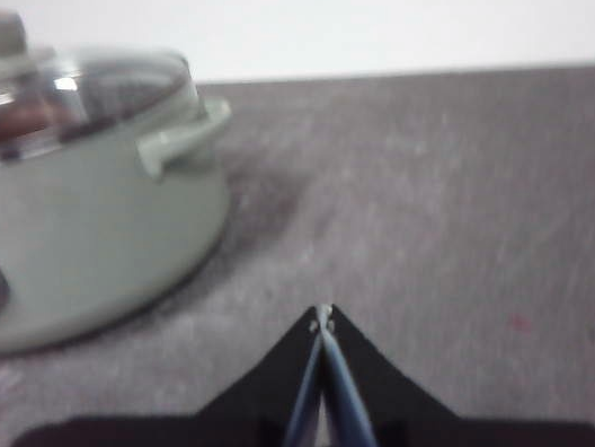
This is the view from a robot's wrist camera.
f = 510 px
Measure the pot at column 78, row 234 to the point at column 416, row 218, straight line. Give it in cm. Digits only.
Answer:
24.2
Measure the point at column 414, row 116 to the point at column 278, row 97, straight line. Give it in cm. Digits only.
Answer:
22.3
Measure the point at column 420, row 50 to the point at column 532, row 341, straight line. Give it in cm. Digits only.
Answer:
55.0
Measure the point at column 473, row 68 to the point at column 554, row 7, straight line. Give it in cm. Digits only.
Answer:
12.1
Please report the distance between the lens and the point at column 414, row 116. Give it in cm. Digits only.
Answer:
58.6
Say the depth of the point at column 416, row 218. Give it in cm. Digits only.
Answer:
40.0
farther from camera: the pot at column 78, row 234 or the point at column 420, row 50?
Answer:
point at column 420, row 50
So how far away from us is the point at column 532, row 341 in this picture (cm)? Digits only.
Answer:
27.4
